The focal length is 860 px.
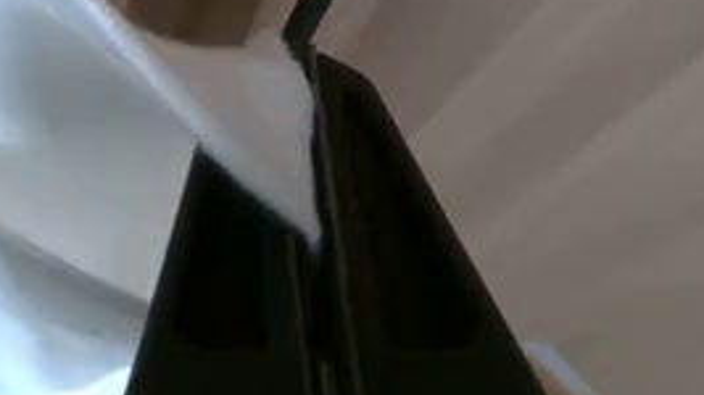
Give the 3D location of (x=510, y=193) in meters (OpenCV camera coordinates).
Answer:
(0.202, -0.007, 1.162)

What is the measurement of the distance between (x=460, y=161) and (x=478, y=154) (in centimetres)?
3.3

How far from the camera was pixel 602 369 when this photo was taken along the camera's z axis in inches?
60.14

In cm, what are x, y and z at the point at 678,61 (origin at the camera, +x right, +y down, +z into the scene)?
(31.3, -13.3, 86.9)

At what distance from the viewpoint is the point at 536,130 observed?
1030 millimetres

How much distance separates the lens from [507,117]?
3.364 ft

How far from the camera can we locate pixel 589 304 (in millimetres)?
1347

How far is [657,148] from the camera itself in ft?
3.249

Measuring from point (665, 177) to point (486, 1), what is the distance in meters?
0.320

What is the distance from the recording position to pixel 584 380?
1583mm

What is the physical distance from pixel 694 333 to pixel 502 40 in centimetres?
62.5

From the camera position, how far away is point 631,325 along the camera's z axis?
1358mm

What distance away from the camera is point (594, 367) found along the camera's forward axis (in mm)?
1526

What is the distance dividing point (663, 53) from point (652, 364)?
721mm

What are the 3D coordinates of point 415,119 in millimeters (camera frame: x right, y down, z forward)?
(76, -98, 1082)

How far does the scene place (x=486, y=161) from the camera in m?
1.114
